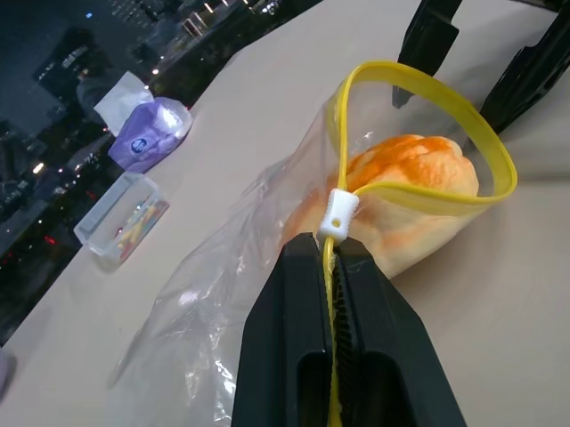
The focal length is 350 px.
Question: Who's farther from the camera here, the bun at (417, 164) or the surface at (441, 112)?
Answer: The surface at (441, 112)

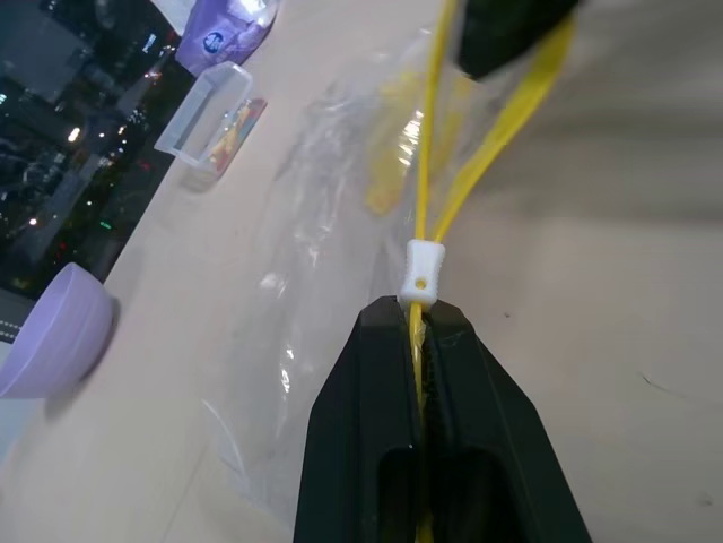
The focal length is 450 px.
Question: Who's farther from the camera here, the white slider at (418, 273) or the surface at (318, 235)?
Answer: The surface at (318, 235)

